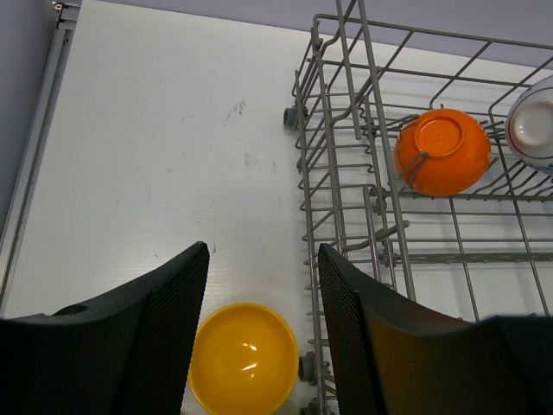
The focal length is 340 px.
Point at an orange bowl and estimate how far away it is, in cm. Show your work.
Location: (450, 136)
Endpoints: (416, 118), (466, 188)
Size in pixels = √((466 - 416)² + (188 - 118)²) = 86 px
Actual size ≈ 10.6 cm
Depth = focal length × actual size / size in pixels = 340 × 10.6 / 86 = 41.9 cm
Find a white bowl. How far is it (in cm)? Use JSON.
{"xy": [529, 127], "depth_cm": 37.2}
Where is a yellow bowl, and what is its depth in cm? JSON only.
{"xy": [244, 354], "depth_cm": 36.9}
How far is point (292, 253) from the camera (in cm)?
44.2
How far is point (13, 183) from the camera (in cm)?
42.5
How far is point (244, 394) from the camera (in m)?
0.35
